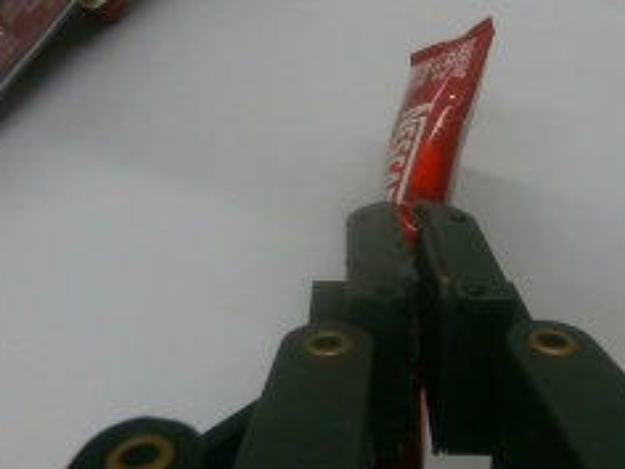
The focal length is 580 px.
Query: Locate a glossy red stick sachet and estimate the distance from the camera (mm).
Result: (x=440, y=109), 132 millimeters
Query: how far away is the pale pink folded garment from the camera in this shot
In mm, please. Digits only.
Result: No pale pink folded garment in this image
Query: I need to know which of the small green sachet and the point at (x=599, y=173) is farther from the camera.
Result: Not in frame
